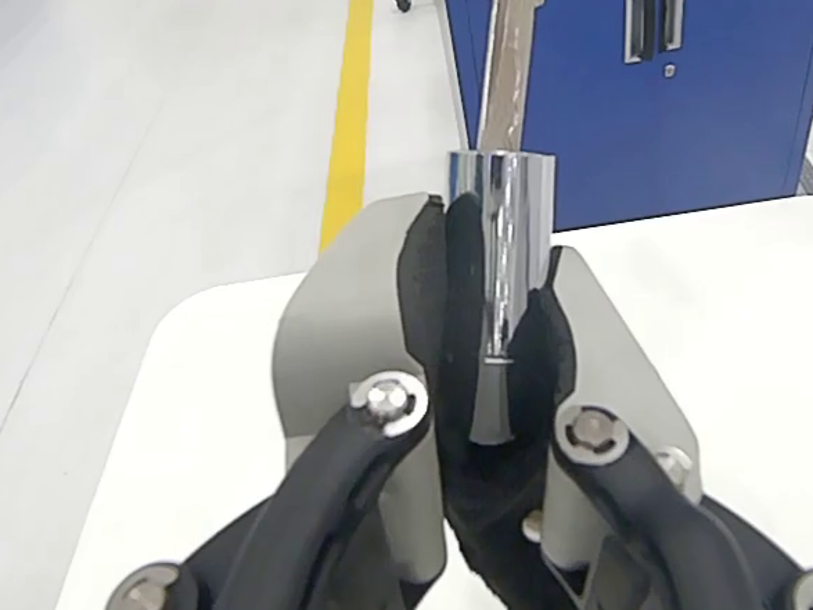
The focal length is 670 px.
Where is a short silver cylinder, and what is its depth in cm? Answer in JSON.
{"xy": [507, 183], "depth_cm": 11.0}
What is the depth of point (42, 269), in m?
1.589
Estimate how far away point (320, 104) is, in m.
2.034
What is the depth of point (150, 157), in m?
1.927
